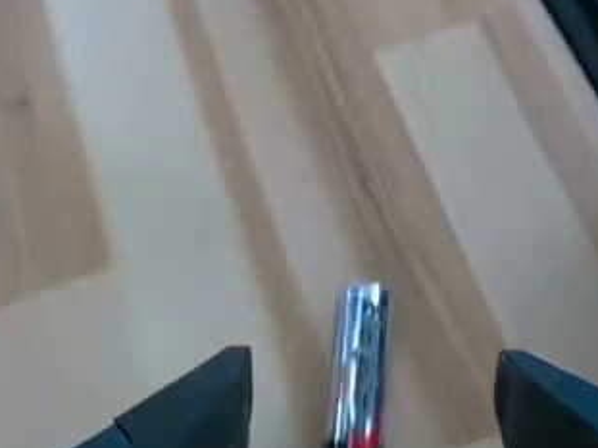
* **greater camera distance (the point at <79, 58>, the point at <420, 212>):** the point at <79, 58>
* **greater camera distance (the point at <135, 81>, the point at <279, 391>):** the point at <135, 81>
* **distance the point at <275, 252> to the point at <279, 339>:** 2.3 cm
* **Euclidean distance the point at <348, 224> to the point at <135, 81>:** 7.7 cm
* **straight-line distance the point at <279, 391> to the point at <79, 58>:** 11.6 cm
* **the point at <275, 252> camera depth:** 16.5 cm
* **the point at <279, 339> distance to camera:** 15.7 cm
